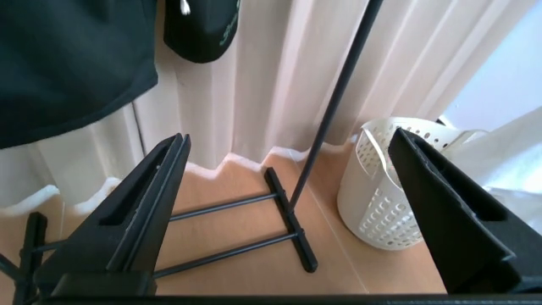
Question: What's the z-distance of the point at 335,150 from the camera (centimetres)? Number only.
Answer: 127.9

Question: Determine the distance from the point at 312,130 to the point at 268,167. Use centimetres. Number only.
Answer: 22.7

Question: distance camera the point at 24,93
Use centimetres. Number only.
Answer: 24.6

Question: camera to the point at 166,91 distance pls
Use centimetres. Number only.
Answer: 75.9

Question: Check whether the point at 268,167 lies at a greater depth than the point at 212,94. Reply YES or NO.
Answer: YES

Question: How far off is the point at 312,130 from whoever took this picture (centimetres)? Number only.
Answer: 111.6

